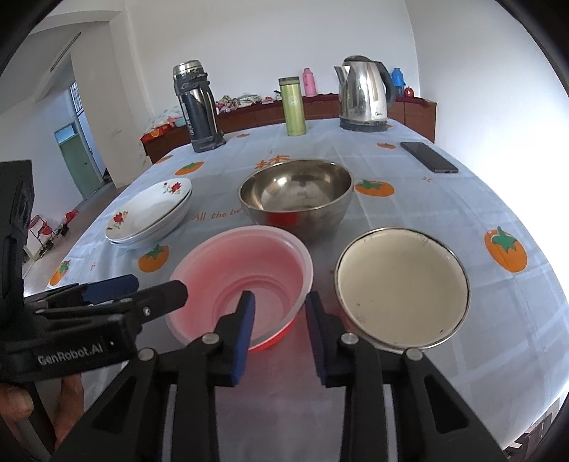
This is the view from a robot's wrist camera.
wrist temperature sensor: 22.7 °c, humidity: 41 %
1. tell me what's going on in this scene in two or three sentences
several bowls, including a pink one, a cream one and a metal one, sit on a table with a light cloth printed with orange fruit. black gripper parts are in the foreground, and a hand is visible at the lower left. there are bottles and a flat black device further back, with white walls behind.
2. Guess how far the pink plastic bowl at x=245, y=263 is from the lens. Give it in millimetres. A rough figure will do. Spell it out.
One hundred eighty-nine millimetres
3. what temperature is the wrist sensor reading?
22.7 °c
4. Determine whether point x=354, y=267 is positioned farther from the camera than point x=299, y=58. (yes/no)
No
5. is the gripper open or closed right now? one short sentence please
the gripper is open.
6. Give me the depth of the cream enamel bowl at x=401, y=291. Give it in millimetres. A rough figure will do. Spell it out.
One hundred sixty-three millimetres
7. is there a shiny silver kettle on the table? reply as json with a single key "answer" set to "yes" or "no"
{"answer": "yes"}
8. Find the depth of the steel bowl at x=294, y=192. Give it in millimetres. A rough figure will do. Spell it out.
Two hundred sixty millimetres
